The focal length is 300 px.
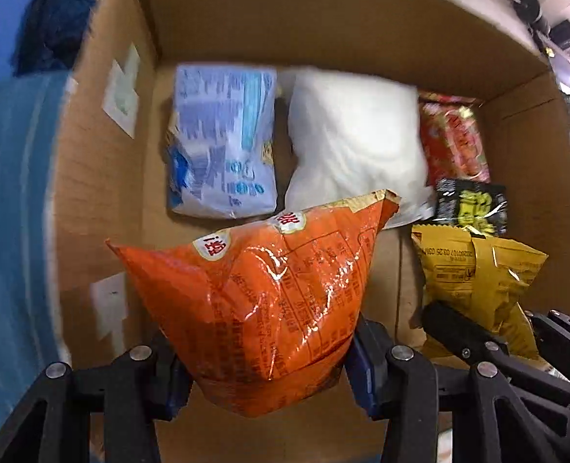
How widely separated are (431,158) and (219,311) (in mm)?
197

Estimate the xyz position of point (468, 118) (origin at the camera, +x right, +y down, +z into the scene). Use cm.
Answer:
(15.3, -9.0, 20.3)

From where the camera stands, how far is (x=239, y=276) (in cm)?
7.0

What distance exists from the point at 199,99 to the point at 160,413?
0.151m

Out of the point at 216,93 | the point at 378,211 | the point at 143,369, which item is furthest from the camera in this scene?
the point at 216,93

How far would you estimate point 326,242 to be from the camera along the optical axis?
0.083m

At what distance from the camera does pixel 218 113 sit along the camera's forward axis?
0.508 feet

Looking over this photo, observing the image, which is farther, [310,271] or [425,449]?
[310,271]

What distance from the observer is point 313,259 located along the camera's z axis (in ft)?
0.260

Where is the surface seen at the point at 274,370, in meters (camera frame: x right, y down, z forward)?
(-0.002, 0.034, 0.068)

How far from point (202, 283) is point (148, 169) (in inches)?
5.68

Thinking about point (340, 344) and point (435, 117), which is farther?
point (435, 117)

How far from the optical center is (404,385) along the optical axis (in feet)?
0.217

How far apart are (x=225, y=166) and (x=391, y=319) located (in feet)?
0.509

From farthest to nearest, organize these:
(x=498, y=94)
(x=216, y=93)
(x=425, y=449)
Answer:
(x=498, y=94)
(x=216, y=93)
(x=425, y=449)

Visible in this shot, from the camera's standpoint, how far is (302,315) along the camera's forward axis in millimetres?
73

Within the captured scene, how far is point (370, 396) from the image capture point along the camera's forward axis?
70mm

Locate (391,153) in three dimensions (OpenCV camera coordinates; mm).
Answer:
(65, -47, 171)

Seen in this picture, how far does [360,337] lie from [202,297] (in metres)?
0.051

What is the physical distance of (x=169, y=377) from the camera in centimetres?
7.1

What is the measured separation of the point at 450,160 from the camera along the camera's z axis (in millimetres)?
197

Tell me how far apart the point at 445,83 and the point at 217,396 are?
0.278 meters
